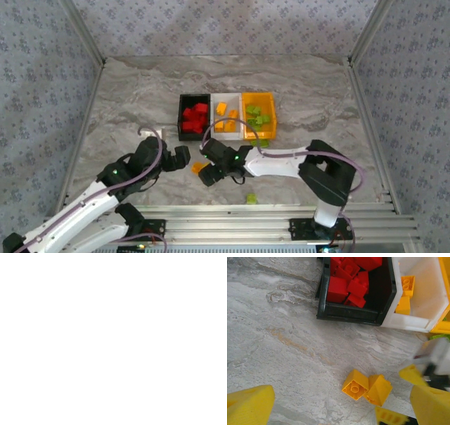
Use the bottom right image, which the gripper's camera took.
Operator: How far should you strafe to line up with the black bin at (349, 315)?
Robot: 12 mm to the right
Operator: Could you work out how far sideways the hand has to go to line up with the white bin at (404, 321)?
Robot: 121 mm to the right
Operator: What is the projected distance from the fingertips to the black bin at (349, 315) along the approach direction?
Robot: 156 mm
